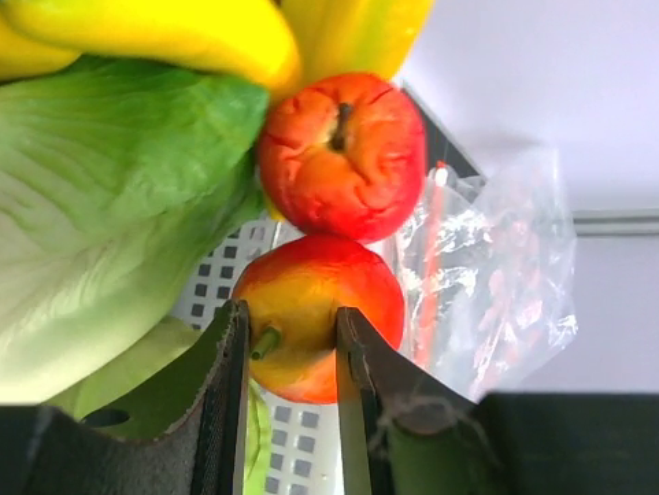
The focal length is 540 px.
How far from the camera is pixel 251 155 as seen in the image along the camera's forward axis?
0.19 m

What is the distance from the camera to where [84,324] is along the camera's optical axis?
6.54 inches

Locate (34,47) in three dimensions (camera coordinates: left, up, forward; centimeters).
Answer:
(7.7, 5.3, 13.7)

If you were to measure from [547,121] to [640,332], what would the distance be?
30.9 centimetres

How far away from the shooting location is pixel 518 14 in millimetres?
412

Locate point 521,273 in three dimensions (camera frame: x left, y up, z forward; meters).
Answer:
(-0.192, -0.026, 0.546)

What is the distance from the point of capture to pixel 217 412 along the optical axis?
0.08m

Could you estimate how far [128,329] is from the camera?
182 millimetres

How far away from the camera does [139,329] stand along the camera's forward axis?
18.5 cm

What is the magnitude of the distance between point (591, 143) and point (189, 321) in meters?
0.47

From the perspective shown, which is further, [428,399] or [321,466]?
[321,466]

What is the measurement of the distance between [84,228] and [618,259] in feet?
2.35

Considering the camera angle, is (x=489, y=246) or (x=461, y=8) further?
(x=489, y=246)

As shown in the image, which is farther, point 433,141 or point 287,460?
point 433,141

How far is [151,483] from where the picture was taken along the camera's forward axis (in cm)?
4.9

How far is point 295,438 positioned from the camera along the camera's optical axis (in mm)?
234

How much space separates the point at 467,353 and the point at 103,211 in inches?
16.54

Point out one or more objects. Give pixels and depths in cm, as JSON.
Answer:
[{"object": "orange-red fruit", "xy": [318, 309], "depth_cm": 15.1}, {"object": "pale green leaf", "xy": [45, 226], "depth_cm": 14.6}, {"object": "wrinkled red fruit", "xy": [344, 157], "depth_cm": 18.1}]
